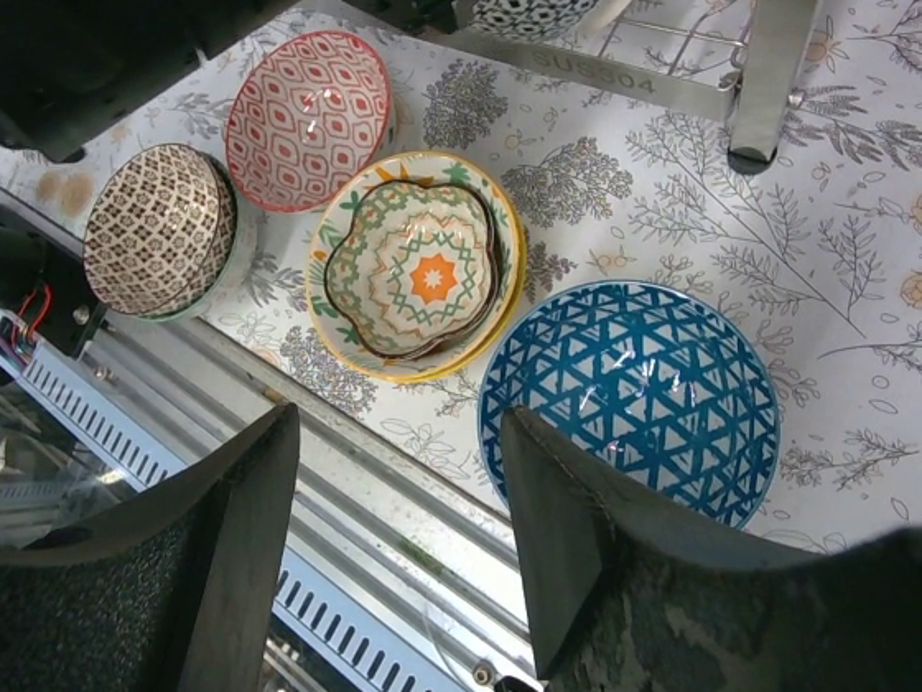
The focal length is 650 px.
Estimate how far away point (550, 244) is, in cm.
37.3
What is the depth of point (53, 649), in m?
0.05
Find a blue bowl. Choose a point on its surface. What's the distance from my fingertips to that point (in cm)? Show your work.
Where the fingertips would meet: pixel (398, 399), depth ≈ 14.9 cm
Blue bowl: pixel (631, 368), depth ≈ 30.2 cm
Forward = object depth − fingertip depth = 30.2 − 14.9 = 15.3 cm
Right of the fingertips ≈ 10.9 cm
Down from the fingertips ≈ 0.5 cm
Straight-line distance = √(forward² + right² + down²) = √(15.3² + 10.9² + 0.5²) = 18.8 cm
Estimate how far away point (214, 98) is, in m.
0.51
